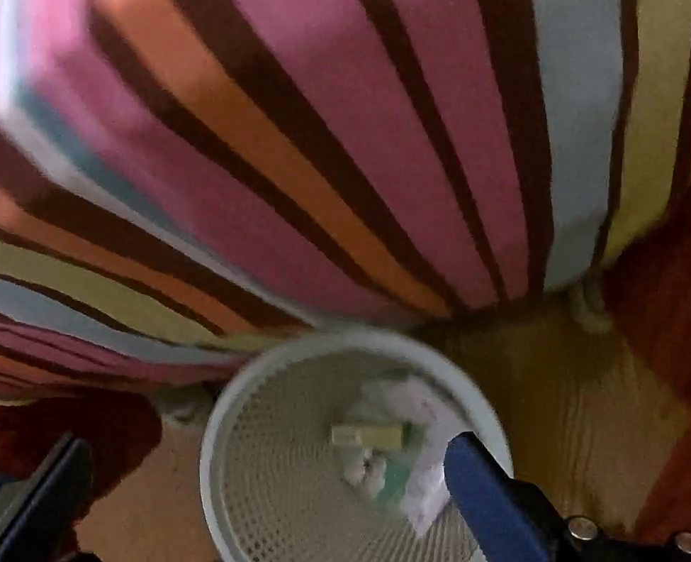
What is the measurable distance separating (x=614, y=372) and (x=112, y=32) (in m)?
0.559

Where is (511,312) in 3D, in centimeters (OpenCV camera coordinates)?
(20.4, 3.5, 50.4)

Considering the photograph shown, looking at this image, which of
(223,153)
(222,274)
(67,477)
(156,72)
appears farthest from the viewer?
(222,274)

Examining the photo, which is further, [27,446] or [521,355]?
[521,355]

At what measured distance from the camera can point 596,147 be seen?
14.6 centimetres

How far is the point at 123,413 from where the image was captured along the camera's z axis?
1.378ft

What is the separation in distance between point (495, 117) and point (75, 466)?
0.157m

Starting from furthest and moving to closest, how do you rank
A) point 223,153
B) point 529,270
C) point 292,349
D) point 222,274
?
point 292,349, point 529,270, point 222,274, point 223,153

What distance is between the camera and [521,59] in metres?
0.107

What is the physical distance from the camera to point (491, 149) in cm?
14.4

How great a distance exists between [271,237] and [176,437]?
57.2cm

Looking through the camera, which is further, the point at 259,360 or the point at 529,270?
the point at 259,360

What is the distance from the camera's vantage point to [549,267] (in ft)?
0.855

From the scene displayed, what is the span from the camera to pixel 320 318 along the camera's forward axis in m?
0.263

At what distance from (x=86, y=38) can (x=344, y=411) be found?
46.9 centimetres

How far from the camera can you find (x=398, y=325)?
13.18 inches

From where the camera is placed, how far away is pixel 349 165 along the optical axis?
0.468 ft

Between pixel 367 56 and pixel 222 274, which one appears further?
pixel 222 274

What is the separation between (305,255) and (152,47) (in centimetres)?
11.5

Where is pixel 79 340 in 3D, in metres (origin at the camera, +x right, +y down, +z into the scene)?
(-0.166, 0.036, 0.234)

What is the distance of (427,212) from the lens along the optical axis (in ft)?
0.574

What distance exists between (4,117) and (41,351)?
19.9 centimetres

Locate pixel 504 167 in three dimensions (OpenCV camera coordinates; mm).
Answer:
(61, -43, 154)
